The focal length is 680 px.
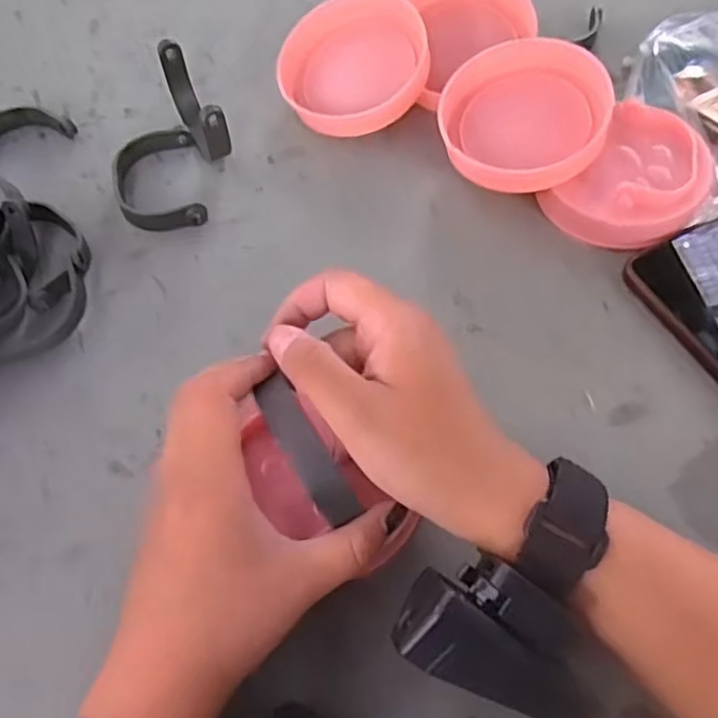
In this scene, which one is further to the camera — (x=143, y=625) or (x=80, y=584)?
(x=80, y=584)

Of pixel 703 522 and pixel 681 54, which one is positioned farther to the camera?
pixel 681 54

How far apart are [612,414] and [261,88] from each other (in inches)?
12.21

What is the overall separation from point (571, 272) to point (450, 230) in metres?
0.073

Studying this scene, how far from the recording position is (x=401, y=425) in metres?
0.246

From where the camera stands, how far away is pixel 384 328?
0.260 m

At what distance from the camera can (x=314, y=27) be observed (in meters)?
0.429

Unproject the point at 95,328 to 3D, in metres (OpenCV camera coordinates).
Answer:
(-0.144, -0.017, 0.375)

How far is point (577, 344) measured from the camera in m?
0.361

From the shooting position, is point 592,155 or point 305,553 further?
point 592,155

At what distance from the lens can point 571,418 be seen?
1.110ft

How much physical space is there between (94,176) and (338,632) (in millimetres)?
312

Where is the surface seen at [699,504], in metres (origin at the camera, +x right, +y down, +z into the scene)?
(0.158, 0.068, 0.317)

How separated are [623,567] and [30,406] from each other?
0.287m

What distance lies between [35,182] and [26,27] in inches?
6.30

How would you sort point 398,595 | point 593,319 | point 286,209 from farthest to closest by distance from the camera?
1. point 286,209
2. point 593,319
3. point 398,595

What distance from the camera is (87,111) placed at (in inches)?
17.95

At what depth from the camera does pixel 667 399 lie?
344 millimetres

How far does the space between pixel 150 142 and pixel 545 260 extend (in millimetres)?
253

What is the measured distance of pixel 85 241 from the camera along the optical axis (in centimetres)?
39.7

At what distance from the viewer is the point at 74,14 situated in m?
0.507

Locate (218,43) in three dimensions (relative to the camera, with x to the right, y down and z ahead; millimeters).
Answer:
(-101, -228, 494)

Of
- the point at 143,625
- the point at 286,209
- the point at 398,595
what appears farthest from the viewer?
the point at 286,209
